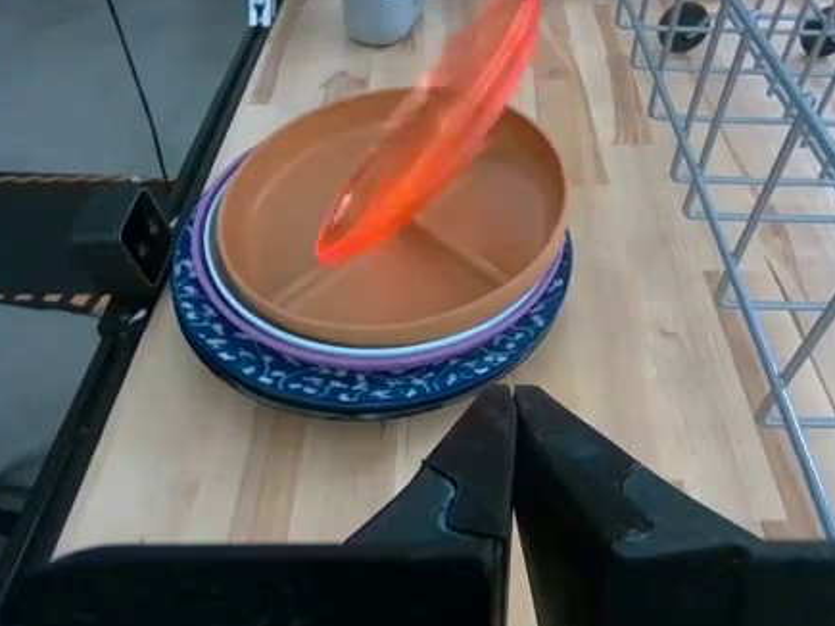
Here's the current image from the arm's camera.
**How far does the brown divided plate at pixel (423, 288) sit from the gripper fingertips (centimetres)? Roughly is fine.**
20 centimetres

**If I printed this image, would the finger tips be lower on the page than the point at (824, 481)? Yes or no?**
no

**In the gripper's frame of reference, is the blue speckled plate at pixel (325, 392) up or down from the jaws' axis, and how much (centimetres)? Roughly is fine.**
down by 8 centimetres

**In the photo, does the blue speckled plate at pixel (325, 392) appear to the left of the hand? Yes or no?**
yes

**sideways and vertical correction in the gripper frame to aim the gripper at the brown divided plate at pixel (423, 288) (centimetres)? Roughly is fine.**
left by 3 centimetres / down by 4 centimetres

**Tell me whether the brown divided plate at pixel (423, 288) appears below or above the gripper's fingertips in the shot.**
above

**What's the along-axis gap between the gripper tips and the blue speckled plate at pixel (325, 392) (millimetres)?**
150 millimetres

